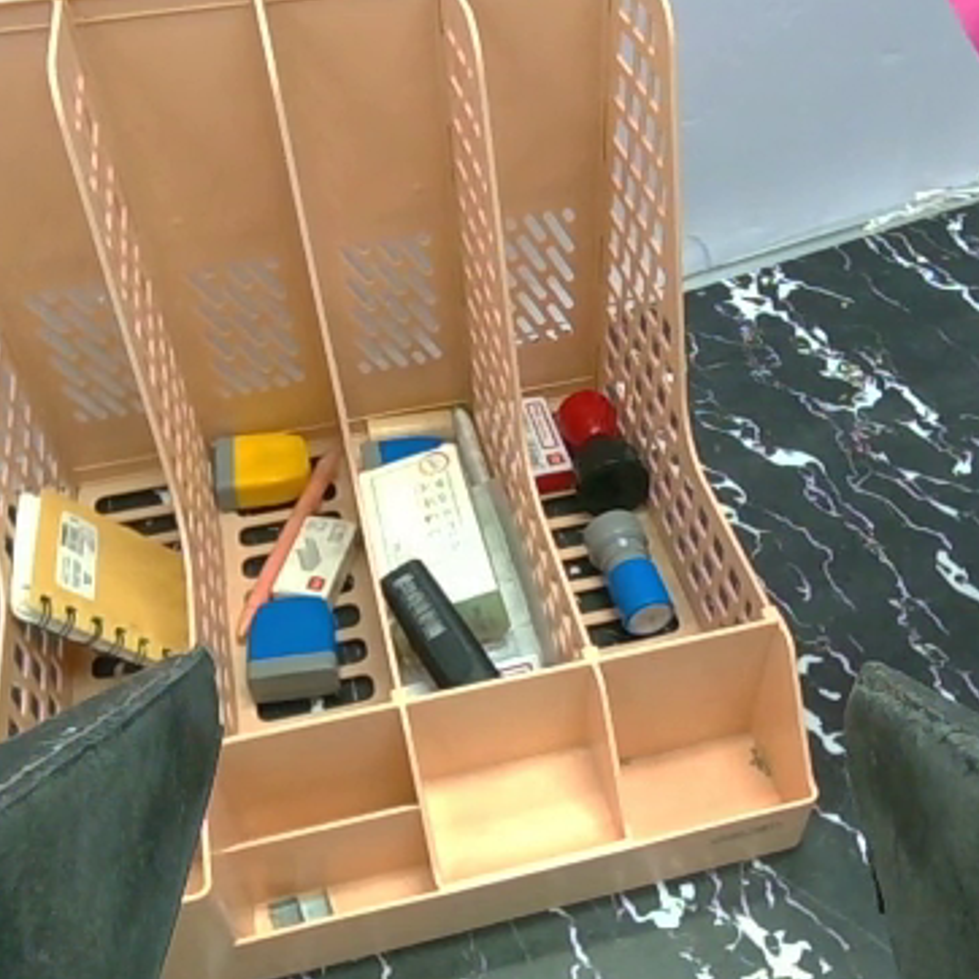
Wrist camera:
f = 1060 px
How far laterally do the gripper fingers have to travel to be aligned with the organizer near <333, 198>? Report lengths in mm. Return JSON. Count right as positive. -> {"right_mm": -105}
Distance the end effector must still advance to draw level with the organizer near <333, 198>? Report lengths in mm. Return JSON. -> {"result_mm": 395}
